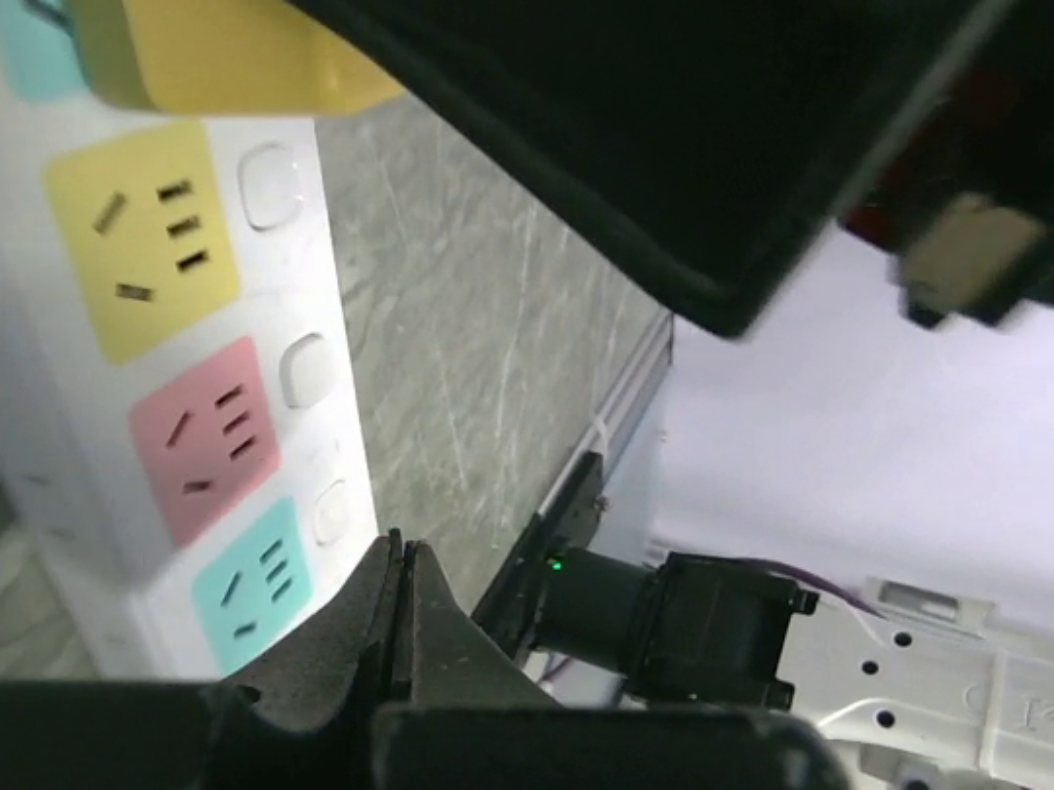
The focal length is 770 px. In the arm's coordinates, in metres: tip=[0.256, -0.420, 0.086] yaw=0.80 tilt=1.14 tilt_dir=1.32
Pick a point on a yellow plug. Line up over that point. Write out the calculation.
Yellow plug: at (176, 51)
Going straight down, the gripper lands at: (243, 509)
Offset right in the picture: about -0.027 m
Offset up in the picture: about 0.087 m
Picture right, in the arm's axes = (cos(yaw), sin(yaw)) = (cos(0.80), sin(0.80)) = (0.697, 0.717)
Picture up, in the arm's axes = (-sin(yaw), cos(yaw)) = (-0.717, 0.697)
Move = offset right * picture right + offset up * picture up = -0.027 * (0.697, 0.717) + 0.087 * (-0.717, 0.697) = (-0.081, 0.041) m
New position = tip + move = (0.256, -0.420) + (-0.081, 0.041) = (0.175, -0.379) m
Distance to move = sqrt((-0.081)^2 + 0.041^2) = 0.091 m
Lined up to begin with (within 0.02 m)? 0.091 >= 0.02, so no
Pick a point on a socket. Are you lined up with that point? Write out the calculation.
Socket: at (137, 207)
Going straight down, the gripper lands at: (243, 509)
Offset right in the picture: about -0.019 m
Offset up in the picture: about 0.065 m
Picture right, in the arm's axes = (cos(yaw), sin(yaw)) = (cos(0.80), sin(0.80)) = (0.697, 0.717)
Picture up, in the arm's axes = (-sin(yaw), cos(yaw)) = (-0.717, 0.697)
Move = offset right * picture right + offset up * picture up = -0.019 * (0.697, 0.717) + 0.065 * (-0.717, 0.697) = (-0.060, 0.032) m
New position = tip + move = (0.256, -0.420) + (-0.060, 0.032) = (0.196, -0.388) m
Distance to move = sqrt((-0.060)^2 + 0.032^2) = 0.068 m
Lined up (within 0.02 m)? 0.068 >= 0.02, so no
